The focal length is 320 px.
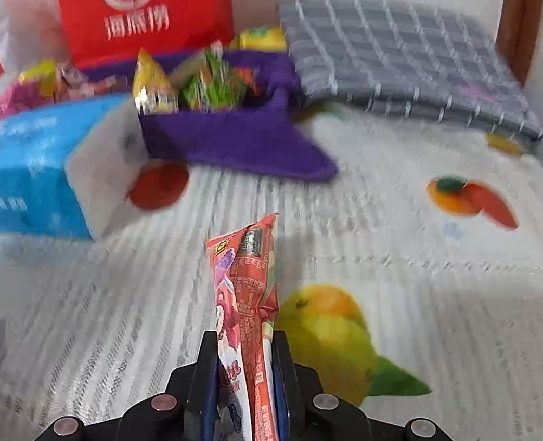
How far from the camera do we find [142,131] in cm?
21.3

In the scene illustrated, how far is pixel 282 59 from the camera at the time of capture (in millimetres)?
328

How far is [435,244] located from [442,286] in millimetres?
30

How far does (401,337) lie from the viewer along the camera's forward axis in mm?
127

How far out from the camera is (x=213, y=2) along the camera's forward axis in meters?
0.33

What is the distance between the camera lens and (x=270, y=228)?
143 mm

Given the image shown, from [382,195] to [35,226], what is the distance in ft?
0.74

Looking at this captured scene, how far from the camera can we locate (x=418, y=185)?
21.1 centimetres

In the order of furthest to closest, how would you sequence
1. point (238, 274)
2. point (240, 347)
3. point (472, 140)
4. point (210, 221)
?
point (472, 140)
point (210, 221)
point (238, 274)
point (240, 347)

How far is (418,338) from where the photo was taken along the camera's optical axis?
0.415 ft

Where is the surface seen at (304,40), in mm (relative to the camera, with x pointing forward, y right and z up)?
(333, 41, 211)

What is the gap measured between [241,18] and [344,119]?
28.6cm

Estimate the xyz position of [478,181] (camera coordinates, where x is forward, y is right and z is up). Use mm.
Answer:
(225, 172, 37)

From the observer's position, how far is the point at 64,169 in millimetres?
136

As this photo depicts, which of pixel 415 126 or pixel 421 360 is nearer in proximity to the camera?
pixel 421 360

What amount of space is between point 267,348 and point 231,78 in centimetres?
21.2

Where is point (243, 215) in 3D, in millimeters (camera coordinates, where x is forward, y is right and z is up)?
(184, -16, 3)

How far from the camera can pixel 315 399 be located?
0.246 feet

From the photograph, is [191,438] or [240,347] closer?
[191,438]

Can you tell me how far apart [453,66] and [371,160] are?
0.27 m

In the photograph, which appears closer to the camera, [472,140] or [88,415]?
[88,415]

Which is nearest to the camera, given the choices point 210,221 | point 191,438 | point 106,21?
point 191,438
